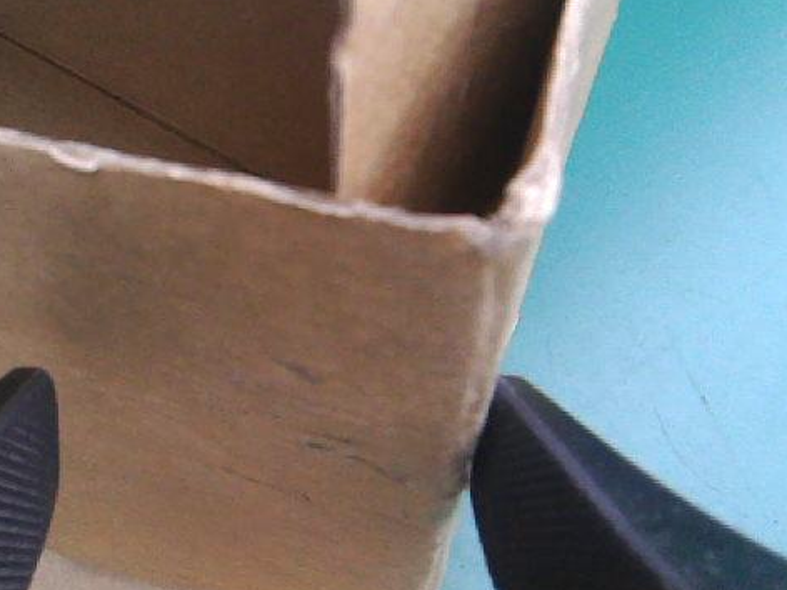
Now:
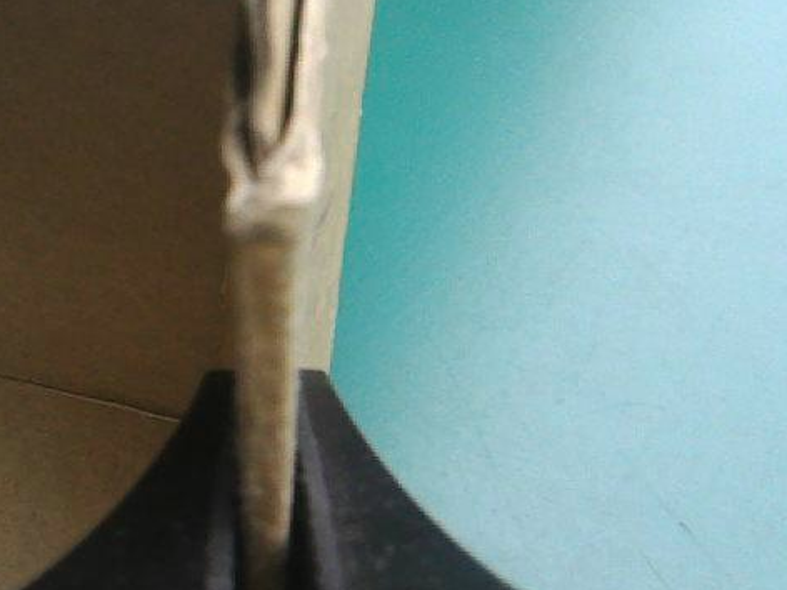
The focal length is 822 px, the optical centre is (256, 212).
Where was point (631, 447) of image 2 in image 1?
[677, 327]
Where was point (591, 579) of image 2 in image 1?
[597, 418]
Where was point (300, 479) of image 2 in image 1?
on the gripper
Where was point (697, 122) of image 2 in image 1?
out of view
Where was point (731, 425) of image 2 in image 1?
[784, 333]
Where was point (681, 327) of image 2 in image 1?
[770, 239]
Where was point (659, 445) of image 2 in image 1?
[705, 332]
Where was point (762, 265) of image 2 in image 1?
out of view
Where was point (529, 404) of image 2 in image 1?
[593, 270]
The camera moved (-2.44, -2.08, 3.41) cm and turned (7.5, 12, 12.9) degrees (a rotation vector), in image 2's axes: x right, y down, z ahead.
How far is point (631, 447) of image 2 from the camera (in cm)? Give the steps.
In image 1: (677, 327)
Lens distortion: small
With the camera's turn undone = (677, 327) rotated by (-7.5, -12, -12.9) degrees = (510, 351)
Parallax in x = 510 − 631 = -121 px
Pixels from centre = 510 − 256 = 254 px
Depth = (focal length × move right − pixels from centre × move ahead) ÷ parallax = (822 × (-2.44) − 254 × 3.41) ÷ (-121) = (-2005.68 − 866.14) ÷ (-121) = -2871.82 ÷ (-121) = 23.7 cm
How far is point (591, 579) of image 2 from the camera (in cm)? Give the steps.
In image 1: (597, 418)
Lens distortion: small
With the camera's turn undone = (597, 418) rotated by (-7.5, -12, -12.9) degrees = (465, 457)
Parallax in x = 465 − 591 = -126 px
Pixels from centre = 465 − 256 = 209 px
Depth = (focal length × move right − pixels from centre × move ahead) ÷ parallax = (822 × (-2.44) − 209 × 3.41) ÷ (-126) = (-2005.68 − 712.69) ÷ (-126) = -2718.37 ÷ (-126) = 21.6 cm
